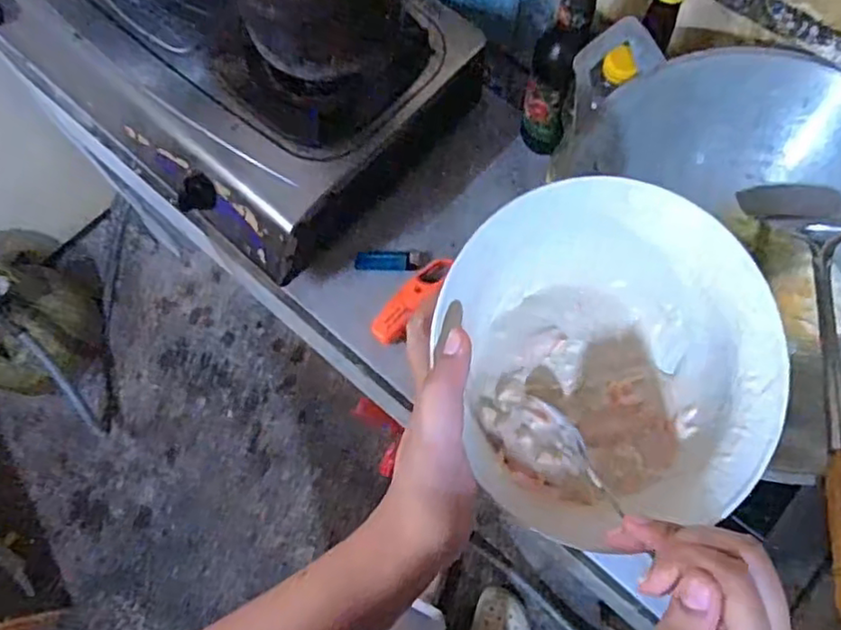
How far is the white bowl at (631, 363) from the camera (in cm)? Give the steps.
Edge pixels: (610, 176), (610, 551)
Real span ≈ 20.3 cm
Span in the image = 551 - 176 = 375 px
Focal length ≈ 650 px
Distance = focal length × real span / span in the image = 650 × 20.3 / 375 = 35.2 cm
